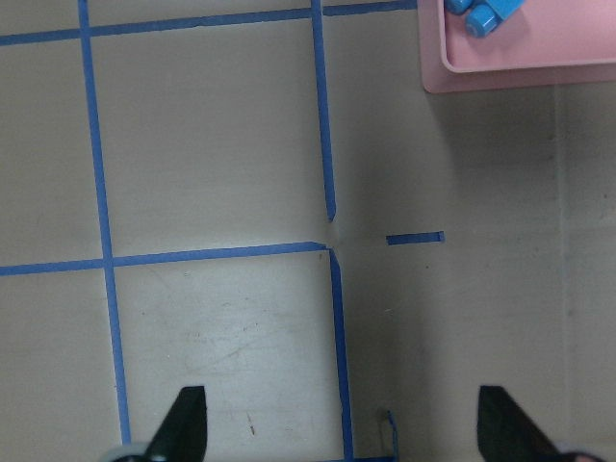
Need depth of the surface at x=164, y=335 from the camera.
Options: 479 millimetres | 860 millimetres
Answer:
479 millimetres
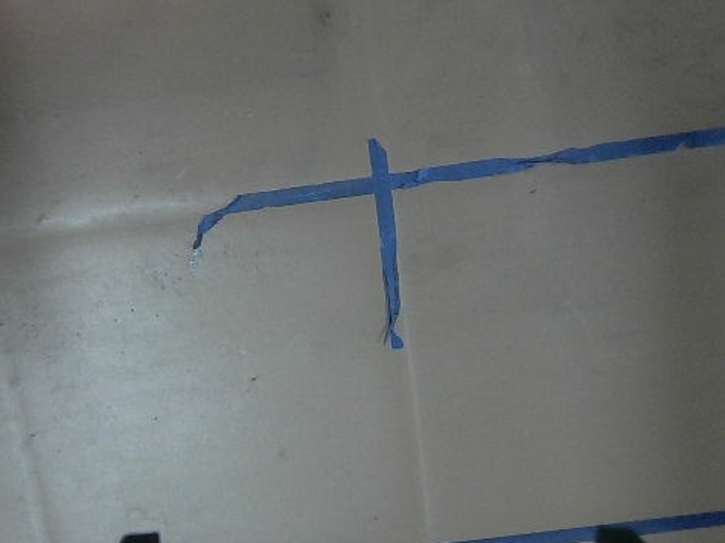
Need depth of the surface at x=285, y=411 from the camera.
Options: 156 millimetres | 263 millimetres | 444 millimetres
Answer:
444 millimetres
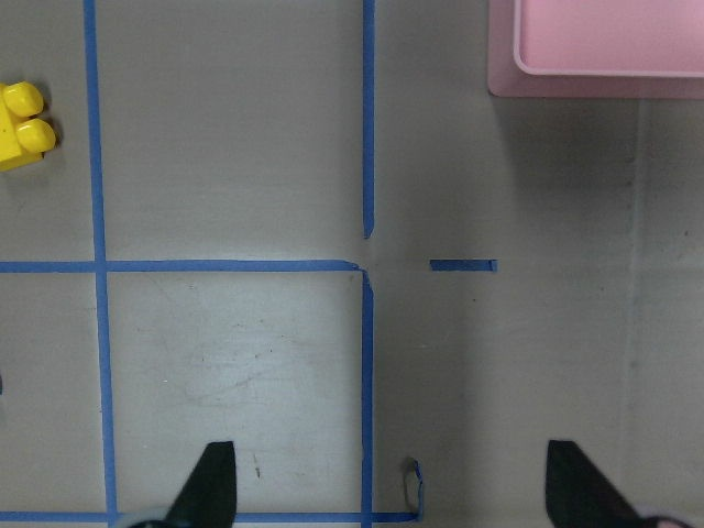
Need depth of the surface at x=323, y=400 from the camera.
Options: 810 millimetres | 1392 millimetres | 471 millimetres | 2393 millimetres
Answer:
471 millimetres
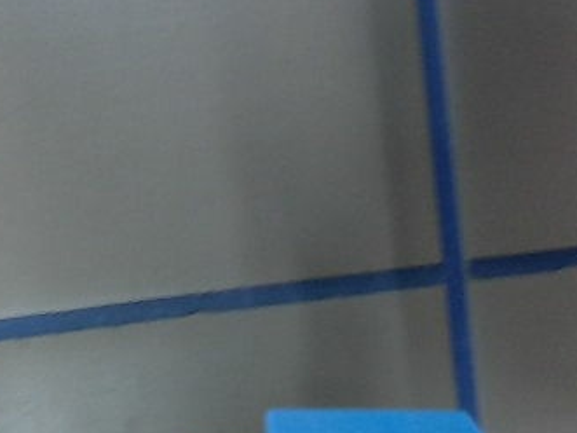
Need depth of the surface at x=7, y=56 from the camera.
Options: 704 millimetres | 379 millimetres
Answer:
379 millimetres
